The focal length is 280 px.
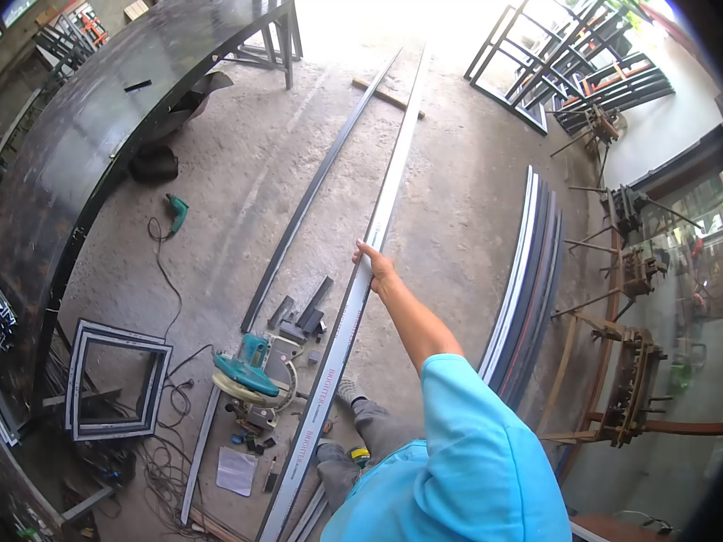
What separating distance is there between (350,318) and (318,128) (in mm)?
1449

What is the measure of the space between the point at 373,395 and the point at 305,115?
1.77m

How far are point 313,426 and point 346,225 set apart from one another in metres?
1.15

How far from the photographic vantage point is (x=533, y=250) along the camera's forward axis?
5.547 ft

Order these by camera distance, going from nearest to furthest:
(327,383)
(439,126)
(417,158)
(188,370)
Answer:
1. (327,383)
2. (188,370)
3. (417,158)
4. (439,126)

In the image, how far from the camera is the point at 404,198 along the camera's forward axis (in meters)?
1.57

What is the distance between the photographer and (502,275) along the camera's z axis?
1619 mm

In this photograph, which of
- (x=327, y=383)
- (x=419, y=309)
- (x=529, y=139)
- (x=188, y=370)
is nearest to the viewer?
(x=419, y=309)

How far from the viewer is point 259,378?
842 millimetres

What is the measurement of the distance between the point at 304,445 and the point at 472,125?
2359 mm

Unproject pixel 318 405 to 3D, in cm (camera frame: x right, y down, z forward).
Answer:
(-8.6, 28.3, 53.3)

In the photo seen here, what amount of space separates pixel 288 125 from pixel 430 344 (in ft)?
5.52

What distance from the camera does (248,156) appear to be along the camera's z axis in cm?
149.8

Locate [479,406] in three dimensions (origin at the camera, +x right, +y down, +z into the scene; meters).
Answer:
(0.124, 0.137, 0.245)

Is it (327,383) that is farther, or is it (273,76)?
(273,76)

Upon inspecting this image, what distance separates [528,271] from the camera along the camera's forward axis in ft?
5.38

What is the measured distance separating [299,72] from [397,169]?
162.0 cm

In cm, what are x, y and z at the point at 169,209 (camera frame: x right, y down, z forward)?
(-109.9, -36.7, 130.3)

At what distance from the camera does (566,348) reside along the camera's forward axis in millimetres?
1438

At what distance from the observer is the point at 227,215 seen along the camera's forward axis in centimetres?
138.2

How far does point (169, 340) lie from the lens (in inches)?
46.01

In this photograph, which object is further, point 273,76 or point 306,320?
point 273,76
